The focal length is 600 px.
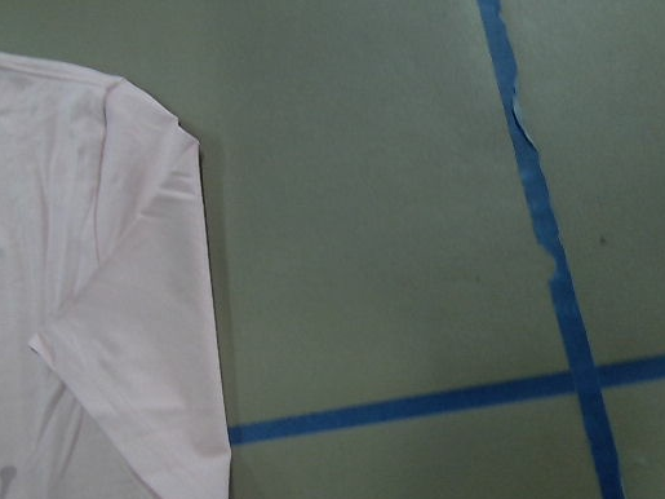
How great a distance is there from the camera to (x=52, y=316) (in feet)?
1.119

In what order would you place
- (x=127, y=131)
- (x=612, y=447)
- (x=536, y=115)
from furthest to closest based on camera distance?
1. (x=127, y=131)
2. (x=536, y=115)
3. (x=612, y=447)

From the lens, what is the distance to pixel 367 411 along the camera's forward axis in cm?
28.5

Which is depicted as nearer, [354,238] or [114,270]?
[354,238]

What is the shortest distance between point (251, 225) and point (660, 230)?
0.190 metres

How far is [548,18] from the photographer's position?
28.3 cm

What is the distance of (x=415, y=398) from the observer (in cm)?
28.0

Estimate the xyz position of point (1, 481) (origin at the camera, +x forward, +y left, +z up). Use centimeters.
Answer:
(33.8, 19.2, -13.5)

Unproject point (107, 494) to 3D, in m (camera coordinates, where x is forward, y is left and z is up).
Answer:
(0.318, 0.122, -0.133)

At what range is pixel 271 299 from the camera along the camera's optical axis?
1.002 ft

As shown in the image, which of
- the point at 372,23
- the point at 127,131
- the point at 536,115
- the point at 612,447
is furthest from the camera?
the point at 127,131

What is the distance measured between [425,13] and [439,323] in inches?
6.04

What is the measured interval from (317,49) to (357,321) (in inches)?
5.64

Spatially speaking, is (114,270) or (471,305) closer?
(471,305)

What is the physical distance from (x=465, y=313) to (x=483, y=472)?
0.232ft

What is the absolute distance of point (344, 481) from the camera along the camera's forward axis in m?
0.284

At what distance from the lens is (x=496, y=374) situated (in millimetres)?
271

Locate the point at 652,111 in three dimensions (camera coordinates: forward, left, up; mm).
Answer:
(266, -139, 60)

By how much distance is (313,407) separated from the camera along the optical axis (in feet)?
0.960

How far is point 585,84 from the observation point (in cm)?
27.5

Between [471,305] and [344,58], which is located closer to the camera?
[471,305]

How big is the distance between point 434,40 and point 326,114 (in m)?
0.064

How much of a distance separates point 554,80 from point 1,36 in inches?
13.22
